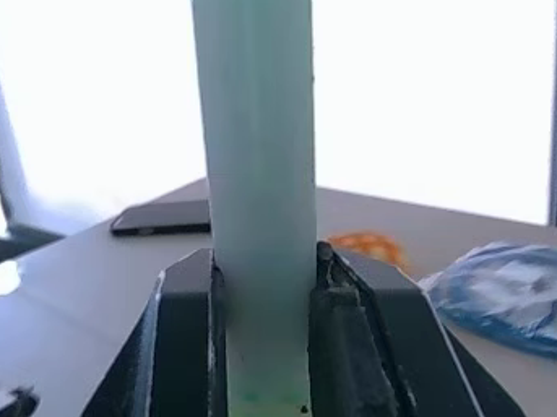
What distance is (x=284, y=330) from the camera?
93mm

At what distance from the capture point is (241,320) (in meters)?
0.093

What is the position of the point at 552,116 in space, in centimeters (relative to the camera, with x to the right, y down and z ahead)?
(33.7, -11.5, 83.0)

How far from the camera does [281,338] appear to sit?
3.69 inches

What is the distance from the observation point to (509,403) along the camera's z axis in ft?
0.223

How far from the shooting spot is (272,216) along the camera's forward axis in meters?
0.088

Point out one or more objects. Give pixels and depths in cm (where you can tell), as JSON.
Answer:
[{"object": "pale green translucent marker", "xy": [254, 146], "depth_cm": 8.5}, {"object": "dark flat phone", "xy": [164, 218]}]

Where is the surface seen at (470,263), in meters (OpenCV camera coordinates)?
(0.161, 0.047, 0.563)

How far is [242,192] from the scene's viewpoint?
0.286 ft

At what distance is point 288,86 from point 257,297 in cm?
3.0

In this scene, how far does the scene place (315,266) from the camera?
9.3cm

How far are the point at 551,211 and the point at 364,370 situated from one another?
0.857 metres

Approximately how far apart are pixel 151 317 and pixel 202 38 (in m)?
0.037

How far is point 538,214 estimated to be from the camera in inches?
34.73

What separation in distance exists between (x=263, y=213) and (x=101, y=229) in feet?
2.475
